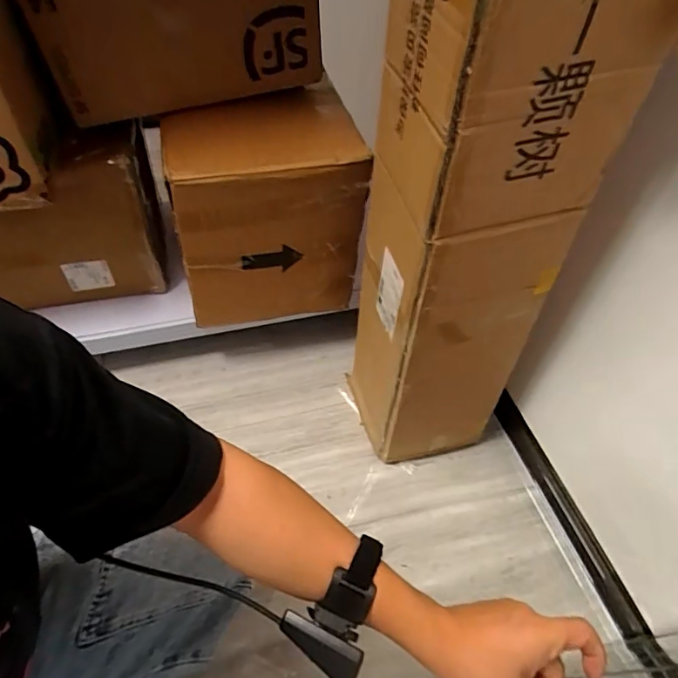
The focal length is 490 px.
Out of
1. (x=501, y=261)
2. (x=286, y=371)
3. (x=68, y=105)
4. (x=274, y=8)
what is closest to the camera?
(x=501, y=261)

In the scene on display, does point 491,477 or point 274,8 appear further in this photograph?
point 491,477

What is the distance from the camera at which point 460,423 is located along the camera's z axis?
899 millimetres

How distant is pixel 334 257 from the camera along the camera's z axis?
33.79 inches

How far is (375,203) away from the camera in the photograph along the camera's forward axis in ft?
2.15

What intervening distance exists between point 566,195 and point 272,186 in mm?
394

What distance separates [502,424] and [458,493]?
6.66 inches

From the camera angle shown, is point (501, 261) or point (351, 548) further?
point (501, 261)

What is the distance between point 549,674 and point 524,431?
1.953 feet

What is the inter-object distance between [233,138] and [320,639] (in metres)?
0.64

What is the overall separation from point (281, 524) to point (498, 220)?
14.65 inches

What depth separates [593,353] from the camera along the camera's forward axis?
2.673 ft

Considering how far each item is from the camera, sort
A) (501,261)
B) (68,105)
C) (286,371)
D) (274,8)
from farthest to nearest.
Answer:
(286,371) → (68,105) → (274,8) → (501,261)

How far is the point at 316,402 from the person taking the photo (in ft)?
3.30

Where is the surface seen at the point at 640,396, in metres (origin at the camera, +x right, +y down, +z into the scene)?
(0.450, 0.085, 0.770)

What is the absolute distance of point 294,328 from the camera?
108.7cm

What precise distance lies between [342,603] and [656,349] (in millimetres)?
606

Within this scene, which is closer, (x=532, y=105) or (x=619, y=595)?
(x=532, y=105)

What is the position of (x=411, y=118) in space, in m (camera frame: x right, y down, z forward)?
(0.075, -0.231, 0.510)

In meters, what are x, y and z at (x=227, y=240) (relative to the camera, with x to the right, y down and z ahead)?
(-0.181, -0.160, 0.772)

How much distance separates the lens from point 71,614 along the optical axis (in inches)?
17.99

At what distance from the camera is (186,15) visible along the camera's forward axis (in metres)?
0.69

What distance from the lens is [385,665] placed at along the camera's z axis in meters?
0.74
